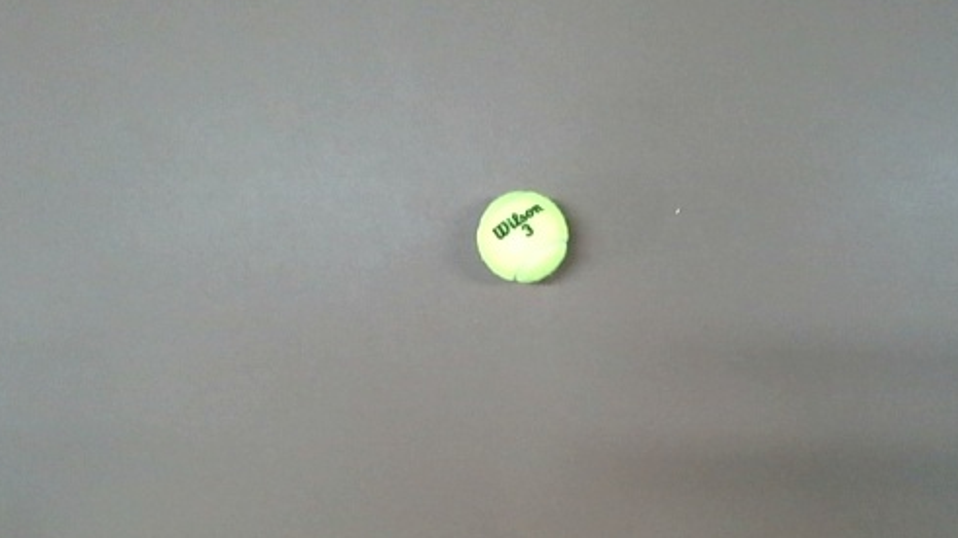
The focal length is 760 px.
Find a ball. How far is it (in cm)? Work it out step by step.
Pixel: (522, 229)
Endpoints: (478, 236), (567, 236)
Size in the image = 567 - 478 = 89 px
Physical size ~ 6.7 cm
Depth = focal length * physical size / size in the image = 760 * 6.7 / 89 = 57.2 cm
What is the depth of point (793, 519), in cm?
63.0
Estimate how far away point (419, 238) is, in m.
0.618
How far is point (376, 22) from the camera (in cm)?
59.3
